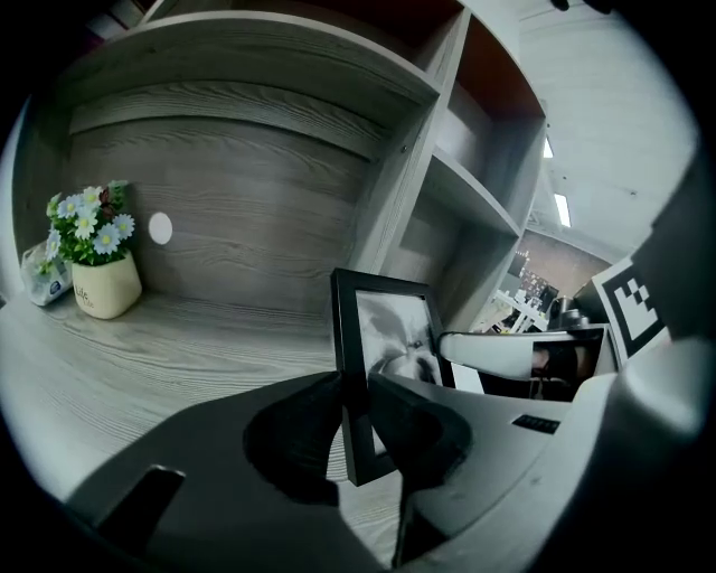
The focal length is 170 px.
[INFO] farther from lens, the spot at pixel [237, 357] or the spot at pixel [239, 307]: the spot at pixel [239, 307]
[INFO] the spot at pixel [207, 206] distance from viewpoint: 18.1 cm
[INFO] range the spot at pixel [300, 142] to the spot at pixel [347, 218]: 13.3 cm
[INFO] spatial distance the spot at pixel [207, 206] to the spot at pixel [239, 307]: 16.8 cm
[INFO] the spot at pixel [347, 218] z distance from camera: 26.2 cm
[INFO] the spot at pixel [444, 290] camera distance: 37.6 cm
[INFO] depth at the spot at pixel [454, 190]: 19.0 cm
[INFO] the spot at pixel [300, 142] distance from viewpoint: 18.6 cm
